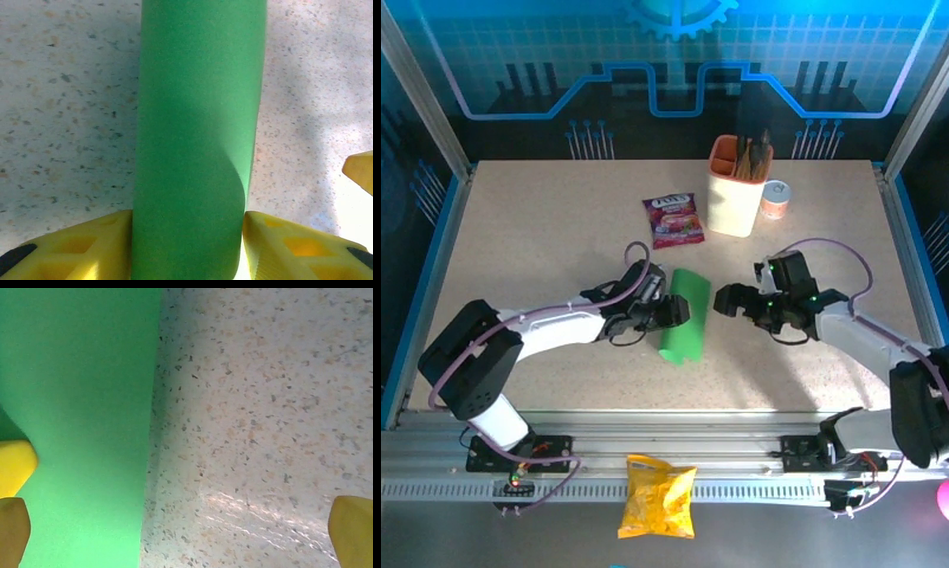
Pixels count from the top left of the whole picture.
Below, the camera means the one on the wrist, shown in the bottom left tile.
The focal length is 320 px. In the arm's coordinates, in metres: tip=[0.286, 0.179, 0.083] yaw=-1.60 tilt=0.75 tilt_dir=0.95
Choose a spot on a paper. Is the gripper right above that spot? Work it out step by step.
Paper: pixel (74, 392)
Going straight down, the gripper lands at: (273, 458)
Error right in the image ≈ -0.076 m
Error up in the image ≈ 0.033 m
Image right, in the arm's axes = (cos(yaw), sin(yaw)) = (cos(-1.60), sin(-1.60)) = (-0.029, -1.000)
Image up, in the arm's axes = (-sin(yaw), cos(yaw)) = (1.000, -0.029)
Move = error right · image right + error up · image up = -0.076 · (-0.029, -1.000) + 0.033 · (1.000, -0.029) = (0.035, 0.075) m
Target = tip + move = (0.286, 0.179) + (0.035, 0.075) = (0.321, 0.254) m
Distance to move = √(0.035² + 0.075²) = 0.083 m
Lined up (within 0.02 m)? 0.083 ≥ 0.02, so no
